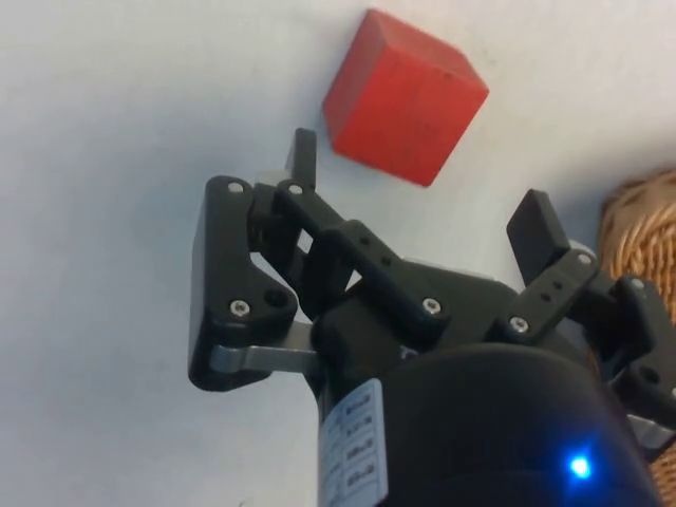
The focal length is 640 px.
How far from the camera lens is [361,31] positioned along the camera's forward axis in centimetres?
28.2

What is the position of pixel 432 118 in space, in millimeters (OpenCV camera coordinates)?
(37, -59, 261)

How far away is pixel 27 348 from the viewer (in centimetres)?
38.3

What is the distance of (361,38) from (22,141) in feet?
0.544

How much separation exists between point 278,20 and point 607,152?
0.184 m

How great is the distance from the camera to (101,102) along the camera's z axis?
0.978 ft

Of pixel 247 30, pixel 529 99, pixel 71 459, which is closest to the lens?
pixel 247 30

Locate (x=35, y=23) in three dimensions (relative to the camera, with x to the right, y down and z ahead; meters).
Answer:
(-0.129, -0.102, 0.275)

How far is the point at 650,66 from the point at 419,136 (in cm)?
13.4

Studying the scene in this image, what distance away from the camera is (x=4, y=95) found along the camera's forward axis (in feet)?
0.958

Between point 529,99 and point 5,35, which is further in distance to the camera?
point 529,99

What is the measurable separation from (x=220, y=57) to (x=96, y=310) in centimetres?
16.7

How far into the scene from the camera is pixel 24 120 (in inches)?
11.81

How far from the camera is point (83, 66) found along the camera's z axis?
0.287 metres

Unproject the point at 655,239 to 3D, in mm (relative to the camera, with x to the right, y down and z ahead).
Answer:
(143, -12, 294)

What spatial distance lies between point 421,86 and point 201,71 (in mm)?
105

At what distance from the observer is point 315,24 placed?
28.6cm

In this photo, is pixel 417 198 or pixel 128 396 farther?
pixel 128 396

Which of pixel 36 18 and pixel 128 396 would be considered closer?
pixel 36 18

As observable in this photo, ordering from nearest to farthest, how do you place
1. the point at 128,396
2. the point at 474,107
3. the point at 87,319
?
the point at 474,107, the point at 87,319, the point at 128,396

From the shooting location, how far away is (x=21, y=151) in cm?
30.9

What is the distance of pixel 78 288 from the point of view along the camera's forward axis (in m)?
0.360

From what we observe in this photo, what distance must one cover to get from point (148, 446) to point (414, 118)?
0.309 meters
